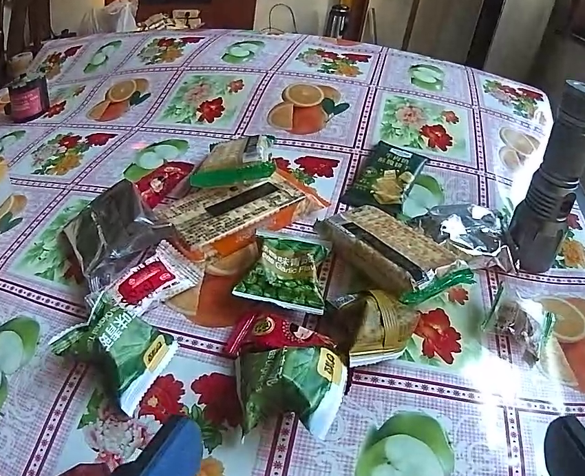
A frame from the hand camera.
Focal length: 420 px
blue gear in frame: 0
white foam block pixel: Not visible
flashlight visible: 1
